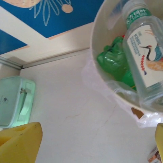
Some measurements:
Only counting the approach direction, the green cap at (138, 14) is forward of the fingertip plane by 142 millimetres.
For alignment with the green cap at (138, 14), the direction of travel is right.
